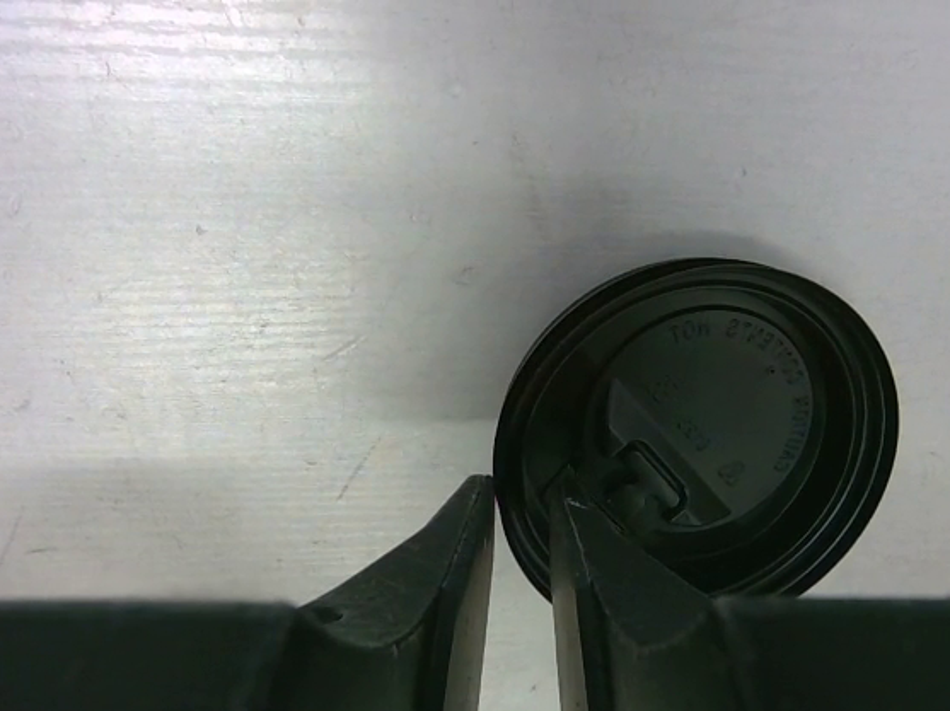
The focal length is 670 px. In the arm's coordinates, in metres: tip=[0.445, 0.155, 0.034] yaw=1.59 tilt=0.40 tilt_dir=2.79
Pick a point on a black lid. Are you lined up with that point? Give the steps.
Black lid: pixel (712, 393)
Going straight down, the gripper lands at: (512, 465)
Error right in the picture ~ 0.049 m
Error up in the picture ~ 0.014 m
Picture right, in the arm's axes = (cos(yaw), sin(yaw)) = (cos(1.59), sin(1.59)) = (-0.019, 1.000)
Picture up, in the arm's axes = (-sin(yaw), cos(yaw)) = (-1.000, -0.019)
Move = error right * picture right + error up * picture up = 0.049 * (-0.019, 1.000) + 0.014 * (-1.000, -0.019) = (-0.015, 0.049) m
Target = tip + move = (0.445, 0.155) + (-0.015, 0.049) = (0.430, 0.204) m
Length of the move = sqrt((-0.015)**2 + 0.049**2) = 0.051 m
Lined up (within 0.02 m)? 0.051 >= 0.02, so no
